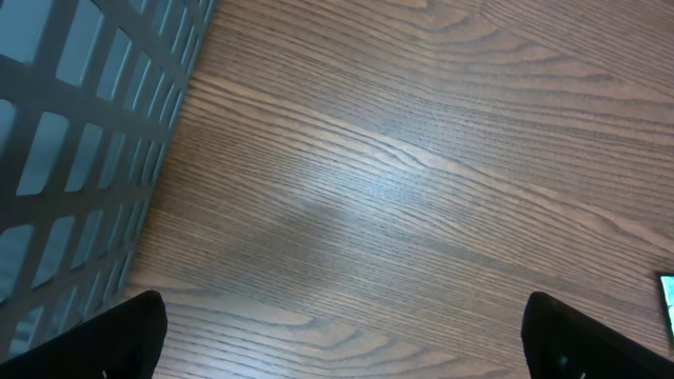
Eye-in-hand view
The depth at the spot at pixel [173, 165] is 0.270 m.
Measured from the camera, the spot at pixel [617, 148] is 0.311 m away.
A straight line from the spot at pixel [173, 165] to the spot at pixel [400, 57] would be 0.206 m long.
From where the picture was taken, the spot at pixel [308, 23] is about 0.279 m away.
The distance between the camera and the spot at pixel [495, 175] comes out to 0.299 m.
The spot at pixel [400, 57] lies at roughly 0.288 m from the camera.
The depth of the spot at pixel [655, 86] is 0.314 m.
